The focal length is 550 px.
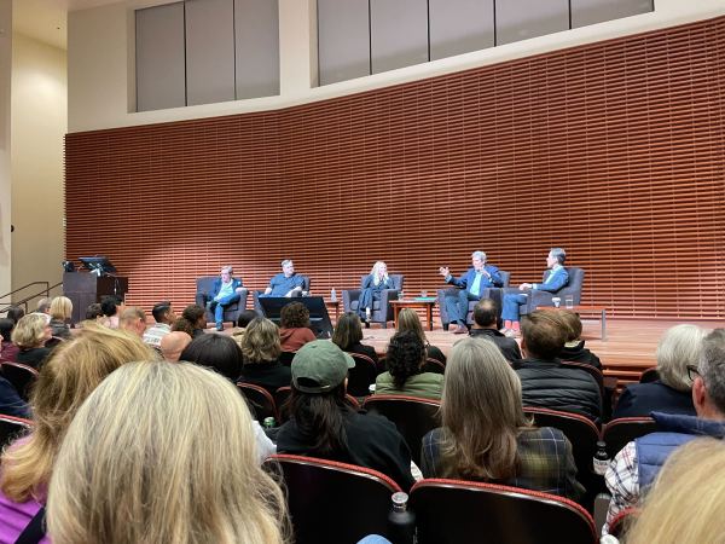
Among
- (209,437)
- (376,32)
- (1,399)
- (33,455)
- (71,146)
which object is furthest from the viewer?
(71,146)

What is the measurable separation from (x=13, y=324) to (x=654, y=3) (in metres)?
8.92

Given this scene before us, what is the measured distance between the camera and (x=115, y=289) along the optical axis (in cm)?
945

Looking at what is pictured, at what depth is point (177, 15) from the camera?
1158 centimetres

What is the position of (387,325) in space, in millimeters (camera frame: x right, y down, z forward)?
(396, 859, 8734)

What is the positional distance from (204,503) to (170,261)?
37.7ft

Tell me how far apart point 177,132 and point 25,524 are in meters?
11.3

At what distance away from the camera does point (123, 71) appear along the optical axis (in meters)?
11.7

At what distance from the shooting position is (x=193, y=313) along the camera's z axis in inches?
171

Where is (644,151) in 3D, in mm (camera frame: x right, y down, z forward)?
(4098, -1746, 7941)

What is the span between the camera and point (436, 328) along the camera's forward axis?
28.0 feet

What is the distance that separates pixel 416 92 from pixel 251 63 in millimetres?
3672

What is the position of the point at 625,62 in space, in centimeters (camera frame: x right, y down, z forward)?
(384, -306, 798)

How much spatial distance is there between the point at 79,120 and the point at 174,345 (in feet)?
35.7

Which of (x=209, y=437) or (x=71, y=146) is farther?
(x=71, y=146)

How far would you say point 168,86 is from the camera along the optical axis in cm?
1172

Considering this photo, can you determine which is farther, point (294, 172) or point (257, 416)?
point (294, 172)

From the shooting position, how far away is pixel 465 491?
4.03 ft

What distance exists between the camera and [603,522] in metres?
1.73

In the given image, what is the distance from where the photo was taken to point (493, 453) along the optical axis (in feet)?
5.32

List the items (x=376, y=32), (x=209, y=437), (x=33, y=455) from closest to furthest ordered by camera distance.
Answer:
(x=209, y=437), (x=33, y=455), (x=376, y=32)

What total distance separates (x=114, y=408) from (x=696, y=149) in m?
8.77

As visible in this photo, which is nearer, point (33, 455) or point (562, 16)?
point (33, 455)
